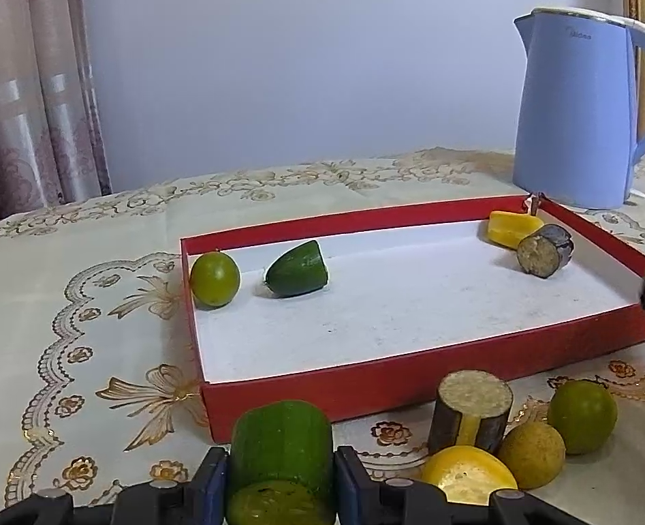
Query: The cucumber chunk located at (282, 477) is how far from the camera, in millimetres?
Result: ~119 millimetres
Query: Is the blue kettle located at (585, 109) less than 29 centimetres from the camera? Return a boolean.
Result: false
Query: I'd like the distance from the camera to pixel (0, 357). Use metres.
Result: ~0.288 metres
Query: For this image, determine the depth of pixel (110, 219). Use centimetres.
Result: ~51.0 centimetres
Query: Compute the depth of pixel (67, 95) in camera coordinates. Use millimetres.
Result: ~995 millimetres
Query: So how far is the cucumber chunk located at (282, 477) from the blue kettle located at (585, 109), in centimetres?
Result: ~54.8 centimetres
